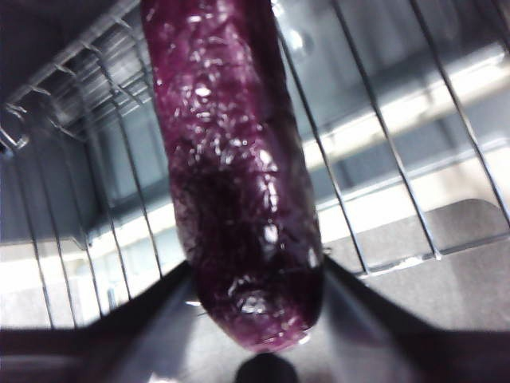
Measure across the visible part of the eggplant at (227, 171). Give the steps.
Real size ≈ 3.9 cm
Opposite edges: (170, 182), (304, 157)
Apparent size = √((304 − 170)² + (182 − 157)²) = 136 px
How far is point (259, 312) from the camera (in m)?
0.099
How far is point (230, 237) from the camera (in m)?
0.097
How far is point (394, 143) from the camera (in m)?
0.161
